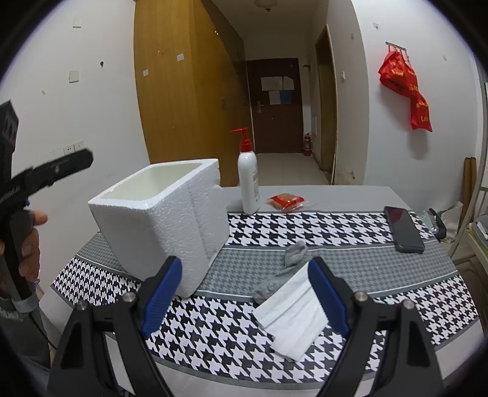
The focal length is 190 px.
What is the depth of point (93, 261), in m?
0.333
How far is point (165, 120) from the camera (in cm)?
136.6
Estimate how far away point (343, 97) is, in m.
1.380
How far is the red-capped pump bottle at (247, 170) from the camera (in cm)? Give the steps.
Real size ≈ 4.4 cm
Edges: (238, 172), (257, 169)
Apparent size = √((257 − 238)² + (172 − 169)²) = 19 px
Distance = focal length × real size ÷ apparent size = 190 × 4.4 ÷ 19 = 44.0 cm
